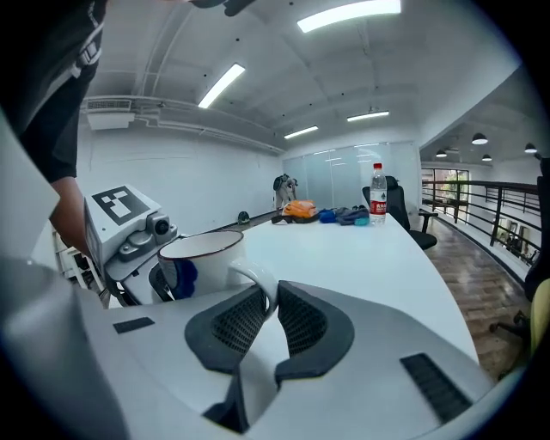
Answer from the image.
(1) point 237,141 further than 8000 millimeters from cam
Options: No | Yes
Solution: No
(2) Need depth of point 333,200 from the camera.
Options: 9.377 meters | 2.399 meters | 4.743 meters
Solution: 4.743 meters
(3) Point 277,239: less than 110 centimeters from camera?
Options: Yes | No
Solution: Yes
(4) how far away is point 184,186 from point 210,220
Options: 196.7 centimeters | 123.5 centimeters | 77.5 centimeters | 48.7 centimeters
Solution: 123.5 centimeters
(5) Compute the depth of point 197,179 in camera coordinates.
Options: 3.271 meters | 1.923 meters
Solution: 3.271 meters
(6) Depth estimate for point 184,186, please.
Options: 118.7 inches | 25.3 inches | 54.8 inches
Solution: 118.7 inches
